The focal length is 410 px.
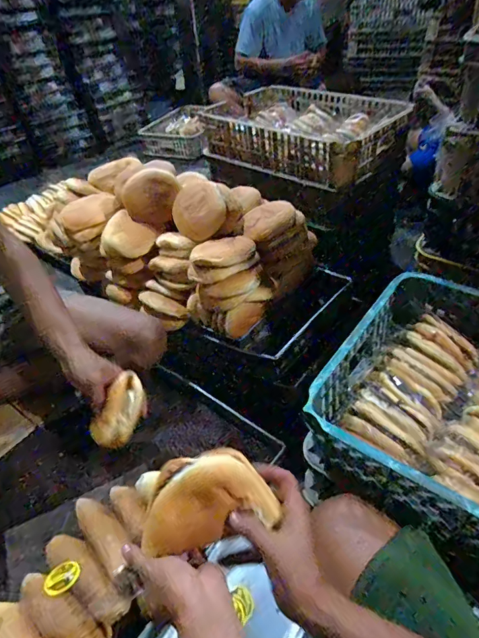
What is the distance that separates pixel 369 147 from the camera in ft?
3.841

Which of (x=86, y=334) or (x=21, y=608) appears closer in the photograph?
(x=21, y=608)

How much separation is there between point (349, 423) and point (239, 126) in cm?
100.0

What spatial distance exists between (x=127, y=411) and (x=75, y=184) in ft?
2.626

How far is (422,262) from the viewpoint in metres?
0.937

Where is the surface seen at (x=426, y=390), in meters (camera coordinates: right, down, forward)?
(0.326, 0.125, 0.713)

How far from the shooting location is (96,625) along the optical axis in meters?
0.525

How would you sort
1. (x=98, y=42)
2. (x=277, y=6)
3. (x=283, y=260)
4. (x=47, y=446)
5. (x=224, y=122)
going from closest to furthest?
(x=47, y=446) → (x=283, y=260) → (x=224, y=122) → (x=277, y=6) → (x=98, y=42)

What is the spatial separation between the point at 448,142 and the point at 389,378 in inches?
18.42

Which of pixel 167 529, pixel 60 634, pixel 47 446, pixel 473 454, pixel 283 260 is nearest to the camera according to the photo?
pixel 167 529

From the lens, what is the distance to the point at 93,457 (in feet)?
2.453

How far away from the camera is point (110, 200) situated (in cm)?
111.6

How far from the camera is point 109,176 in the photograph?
1.294m

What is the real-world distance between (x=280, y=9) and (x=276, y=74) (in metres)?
0.296

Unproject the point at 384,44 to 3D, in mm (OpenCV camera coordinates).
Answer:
(817, -1546, 2292)

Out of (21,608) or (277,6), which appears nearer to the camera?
(21,608)

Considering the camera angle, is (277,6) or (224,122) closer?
(224,122)

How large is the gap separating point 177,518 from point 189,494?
0.094 feet

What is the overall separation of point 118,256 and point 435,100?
147.6 cm

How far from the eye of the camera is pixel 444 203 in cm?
83.1

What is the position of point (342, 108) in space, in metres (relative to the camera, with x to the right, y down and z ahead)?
(0.362, -0.739, 1.432)

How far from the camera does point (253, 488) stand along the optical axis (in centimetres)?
44.2

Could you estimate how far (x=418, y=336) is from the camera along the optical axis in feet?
2.552
